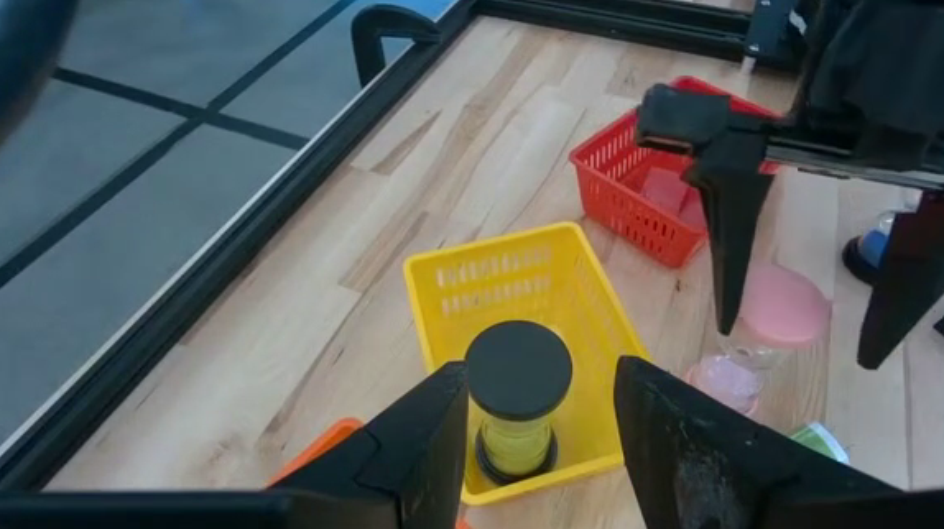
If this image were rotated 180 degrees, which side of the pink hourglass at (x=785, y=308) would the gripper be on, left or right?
right
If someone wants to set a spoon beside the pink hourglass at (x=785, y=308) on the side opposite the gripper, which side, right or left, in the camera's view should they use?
right
